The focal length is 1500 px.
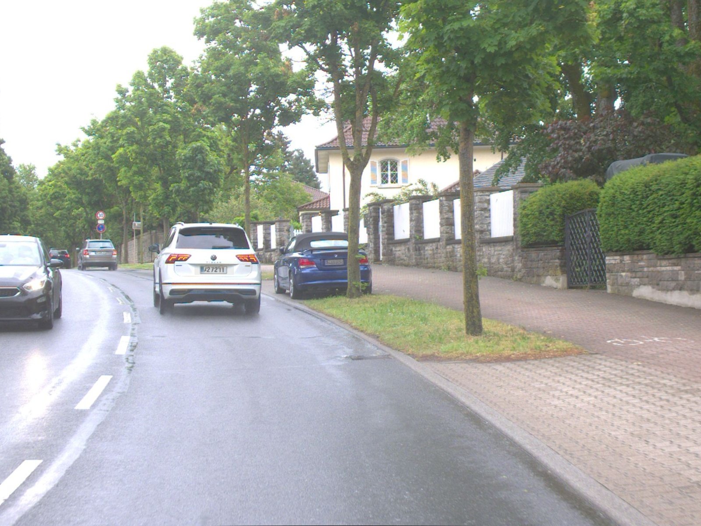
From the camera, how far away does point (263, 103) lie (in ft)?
155

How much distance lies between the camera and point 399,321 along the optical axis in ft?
72.4

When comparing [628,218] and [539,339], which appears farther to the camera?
[628,218]

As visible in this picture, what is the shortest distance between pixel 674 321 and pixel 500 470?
436 inches

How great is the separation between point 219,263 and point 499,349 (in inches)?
384

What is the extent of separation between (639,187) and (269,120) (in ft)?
71.2

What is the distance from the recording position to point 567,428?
11.3m

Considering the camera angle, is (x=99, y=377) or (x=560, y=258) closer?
(x=99, y=377)

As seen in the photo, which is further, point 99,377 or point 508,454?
point 99,377

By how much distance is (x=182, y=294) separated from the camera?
26.0m

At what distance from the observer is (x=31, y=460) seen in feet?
32.2

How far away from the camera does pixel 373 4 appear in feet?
94.7

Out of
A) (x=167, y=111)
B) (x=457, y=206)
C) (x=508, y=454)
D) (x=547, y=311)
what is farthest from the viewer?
(x=167, y=111)

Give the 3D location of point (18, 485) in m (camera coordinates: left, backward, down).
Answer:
(1.97, -8.89, 1.31)

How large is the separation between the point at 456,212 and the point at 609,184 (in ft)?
33.4

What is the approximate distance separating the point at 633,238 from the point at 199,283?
7.73m

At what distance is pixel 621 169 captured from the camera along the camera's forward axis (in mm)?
30452

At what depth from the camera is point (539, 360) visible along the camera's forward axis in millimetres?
16209

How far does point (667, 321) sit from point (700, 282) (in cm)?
374

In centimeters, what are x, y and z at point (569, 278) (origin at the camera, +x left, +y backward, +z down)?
(-453, -3116, 33)

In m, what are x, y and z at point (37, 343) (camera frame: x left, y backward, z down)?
(4.10, -19.65, 1.05)

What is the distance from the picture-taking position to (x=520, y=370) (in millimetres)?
15479

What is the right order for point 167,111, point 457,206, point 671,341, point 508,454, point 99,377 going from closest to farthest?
1. point 508,454
2. point 99,377
3. point 671,341
4. point 457,206
5. point 167,111
